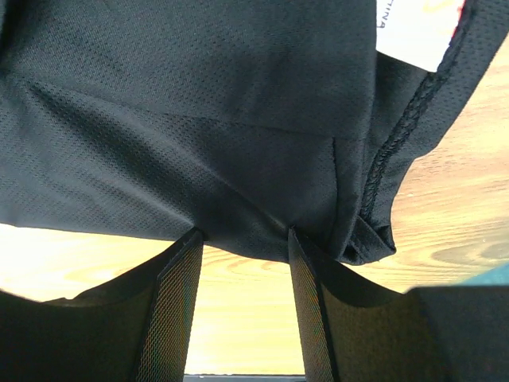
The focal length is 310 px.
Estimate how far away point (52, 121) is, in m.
0.113
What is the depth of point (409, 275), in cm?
17.1
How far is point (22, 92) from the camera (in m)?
0.106
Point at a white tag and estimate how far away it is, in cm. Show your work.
Pixel: (413, 28)
Edges: (377, 35), (452, 35)
Apparent size = 452 - 377 = 75 px
Actual size ≈ 2.0 cm
Distance from the camera = focal length · actual size / apparent size = 310 · 2.0 / 75 = 8.3 cm
